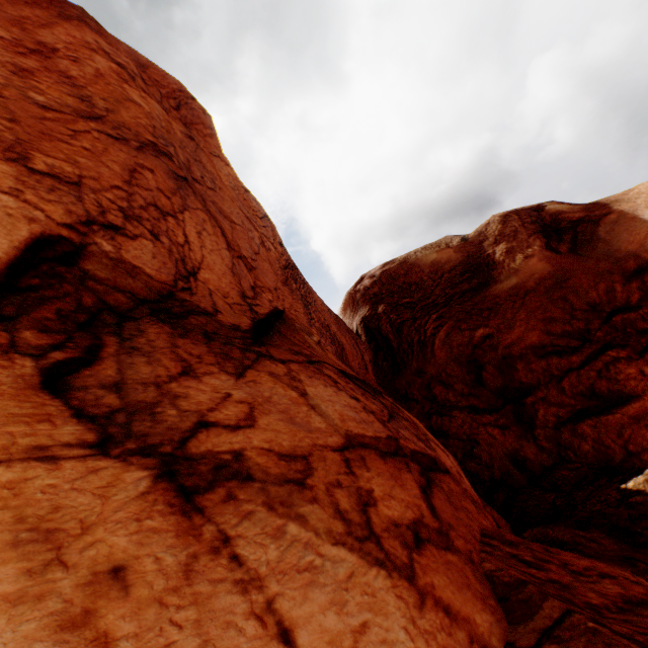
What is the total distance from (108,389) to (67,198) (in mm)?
2771

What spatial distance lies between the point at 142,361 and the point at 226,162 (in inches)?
341

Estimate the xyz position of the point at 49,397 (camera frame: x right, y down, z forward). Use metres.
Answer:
(-2.00, 0.53, 2.36)

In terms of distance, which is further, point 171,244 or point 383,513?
point 171,244

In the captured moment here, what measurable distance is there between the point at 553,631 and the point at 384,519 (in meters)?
1.17

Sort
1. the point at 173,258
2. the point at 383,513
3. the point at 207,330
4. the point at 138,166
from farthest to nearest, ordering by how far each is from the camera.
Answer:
1. the point at 138,166
2. the point at 173,258
3. the point at 207,330
4. the point at 383,513

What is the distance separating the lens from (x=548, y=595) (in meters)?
2.26

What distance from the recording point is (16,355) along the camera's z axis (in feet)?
8.59

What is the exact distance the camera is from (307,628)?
1.65m

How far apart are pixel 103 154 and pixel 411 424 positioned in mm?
6414

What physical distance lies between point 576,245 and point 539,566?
1247cm

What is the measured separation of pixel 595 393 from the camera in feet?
30.8

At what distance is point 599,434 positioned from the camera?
929 cm

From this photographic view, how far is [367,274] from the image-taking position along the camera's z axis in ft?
53.8

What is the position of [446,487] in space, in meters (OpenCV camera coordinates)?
(1.39, 1.86, 3.69)

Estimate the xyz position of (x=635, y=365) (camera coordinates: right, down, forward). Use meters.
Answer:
(8.68, 1.14, 9.03)

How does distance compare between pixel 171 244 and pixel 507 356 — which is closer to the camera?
pixel 171 244

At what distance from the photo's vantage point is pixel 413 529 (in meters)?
2.57

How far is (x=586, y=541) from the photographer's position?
7.01 m

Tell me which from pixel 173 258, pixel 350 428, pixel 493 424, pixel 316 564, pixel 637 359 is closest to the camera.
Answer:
pixel 316 564

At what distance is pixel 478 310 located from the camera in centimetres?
1213

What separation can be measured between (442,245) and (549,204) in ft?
14.0

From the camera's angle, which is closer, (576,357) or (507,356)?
(576,357)
